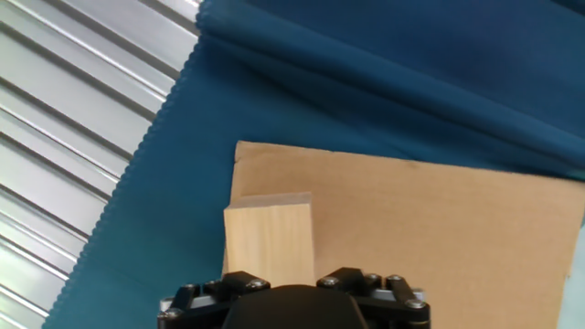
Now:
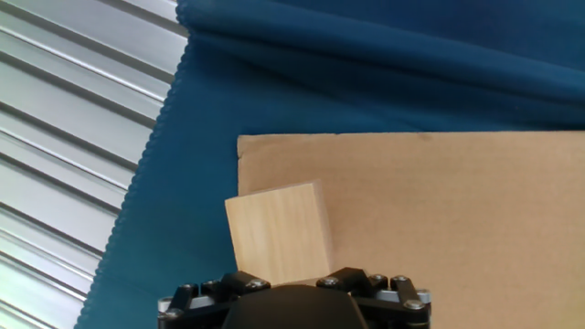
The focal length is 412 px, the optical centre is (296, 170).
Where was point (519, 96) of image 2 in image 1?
[501, 140]
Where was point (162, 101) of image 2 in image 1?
[163, 96]
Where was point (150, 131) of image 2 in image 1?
[148, 123]
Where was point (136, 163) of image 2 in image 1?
[131, 153]
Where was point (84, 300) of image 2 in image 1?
[66, 279]
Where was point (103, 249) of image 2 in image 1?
[90, 233]
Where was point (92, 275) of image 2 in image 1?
[76, 257]
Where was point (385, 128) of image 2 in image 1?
[376, 151]
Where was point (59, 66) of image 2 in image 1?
[60, 45]
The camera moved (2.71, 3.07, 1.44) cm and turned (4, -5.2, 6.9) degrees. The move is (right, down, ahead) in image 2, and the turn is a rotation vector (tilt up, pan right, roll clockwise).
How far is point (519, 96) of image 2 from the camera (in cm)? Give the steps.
Same point in image 1: (501, 140)
Lens distortion: small
Without the rotation = (501, 140) rotated by (-4, 5.2, -6.9) degrees = (545, 140)
Shift in y = 140 - 96 = 44 px
Pixels from centre = 140 - 170 = -30 px
Depth = (focal length · move down - pixels from centre · move ahead) / shift = (412 · 3.07 - (-30) · 1.44) / 44 = (1264.84 - (-43.2)) / 44 = 1308.04 / 44 = 29.7 cm
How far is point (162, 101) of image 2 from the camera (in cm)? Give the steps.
Same point in image 1: (163, 96)
Lens distortion: small
Without the rotation = (163, 96) rotated by (-4, 5.2, -6.9) degrees = (198, 140)
Shift in y = 140 - 101 = 39 px
Pixels from centre = 140 - 170 = -30 px
Depth = (focal length · move down - pixels from centre · move ahead) / shift = (412 · 3.07 - (-30) · 1.44) / 39 = (1264.84 - (-43.2)) / 39 = 1308.04 / 39 = 33.5 cm
